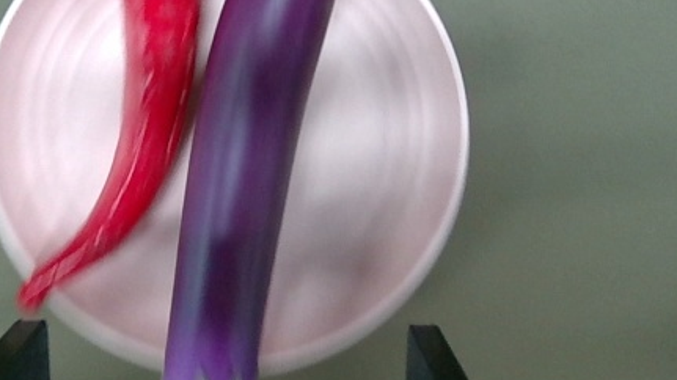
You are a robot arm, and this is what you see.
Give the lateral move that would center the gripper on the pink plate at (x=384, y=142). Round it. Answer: 6 cm right.
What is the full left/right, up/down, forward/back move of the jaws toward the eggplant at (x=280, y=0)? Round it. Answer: 1 cm right, 9 cm up, 2 cm forward.
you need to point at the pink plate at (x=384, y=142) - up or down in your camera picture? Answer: Up.
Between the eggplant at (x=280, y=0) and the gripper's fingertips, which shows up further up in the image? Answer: The eggplant at (x=280, y=0).
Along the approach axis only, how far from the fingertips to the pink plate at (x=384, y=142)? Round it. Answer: Approximately 10 cm.
